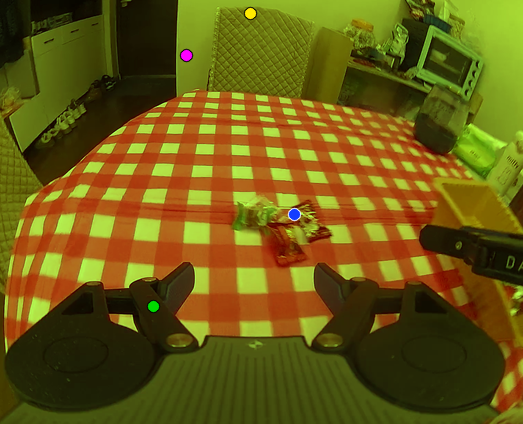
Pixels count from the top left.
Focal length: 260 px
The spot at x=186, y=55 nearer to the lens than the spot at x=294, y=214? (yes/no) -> No
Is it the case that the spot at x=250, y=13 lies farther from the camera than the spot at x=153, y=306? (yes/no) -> Yes
